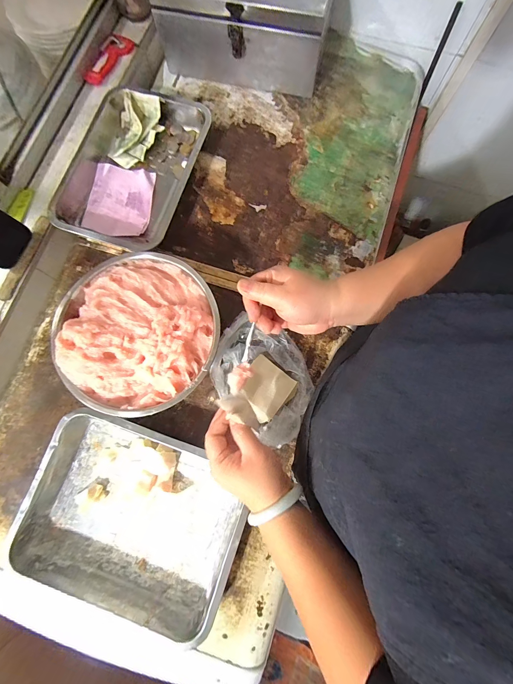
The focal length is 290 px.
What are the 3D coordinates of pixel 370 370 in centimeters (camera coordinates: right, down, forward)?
(9.7, 2.4, 24.5)

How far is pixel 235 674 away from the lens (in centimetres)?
41.3

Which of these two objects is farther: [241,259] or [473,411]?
[241,259]

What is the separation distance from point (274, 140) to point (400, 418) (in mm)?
582

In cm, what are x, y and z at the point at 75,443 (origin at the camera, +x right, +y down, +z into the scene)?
(-29.0, 16.3, 46.3)

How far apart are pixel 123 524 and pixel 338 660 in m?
0.333

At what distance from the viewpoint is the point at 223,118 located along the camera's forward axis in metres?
0.581

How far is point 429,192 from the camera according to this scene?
0.939 meters

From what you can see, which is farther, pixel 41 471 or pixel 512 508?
pixel 41 471

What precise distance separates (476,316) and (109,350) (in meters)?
0.411

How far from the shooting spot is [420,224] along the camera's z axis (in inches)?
41.38

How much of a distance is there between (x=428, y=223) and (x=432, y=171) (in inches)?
8.64

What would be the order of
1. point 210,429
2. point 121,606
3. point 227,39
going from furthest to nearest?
point 227,39
point 121,606
point 210,429

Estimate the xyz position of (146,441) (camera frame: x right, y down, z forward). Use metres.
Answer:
(-0.167, 0.151, 0.439)

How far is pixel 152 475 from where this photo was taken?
0.435 metres

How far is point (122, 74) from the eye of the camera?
0.578m

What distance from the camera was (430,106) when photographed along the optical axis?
0.698 metres

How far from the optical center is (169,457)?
17.62 inches

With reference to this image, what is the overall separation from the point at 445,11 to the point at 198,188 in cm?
56.8

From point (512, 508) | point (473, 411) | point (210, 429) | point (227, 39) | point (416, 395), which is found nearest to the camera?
point (512, 508)

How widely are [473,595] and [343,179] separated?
1.965ft

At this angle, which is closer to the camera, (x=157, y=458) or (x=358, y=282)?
(x=358, y=282)

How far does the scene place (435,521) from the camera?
18.5cm
